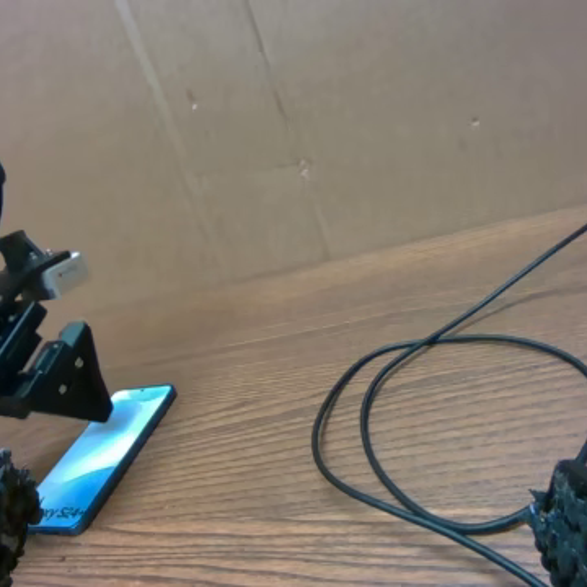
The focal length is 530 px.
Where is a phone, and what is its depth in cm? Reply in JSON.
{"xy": [80, 481], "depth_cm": 41.4}
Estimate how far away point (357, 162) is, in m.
0.588
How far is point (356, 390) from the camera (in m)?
0.407
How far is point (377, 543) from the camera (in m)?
0.286
